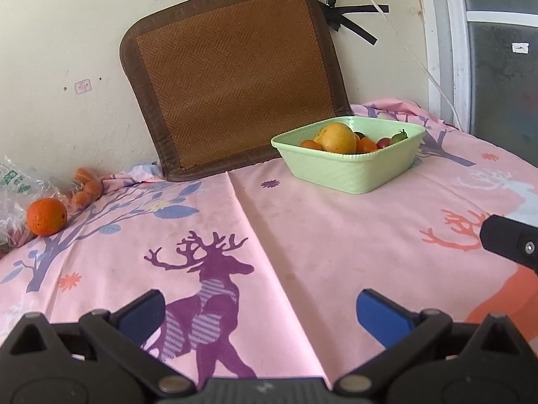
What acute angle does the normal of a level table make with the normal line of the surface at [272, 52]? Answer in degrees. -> 86 deg
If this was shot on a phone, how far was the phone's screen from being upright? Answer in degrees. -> 28 deg
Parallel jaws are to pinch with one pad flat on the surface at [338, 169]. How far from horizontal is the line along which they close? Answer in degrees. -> 19 deg
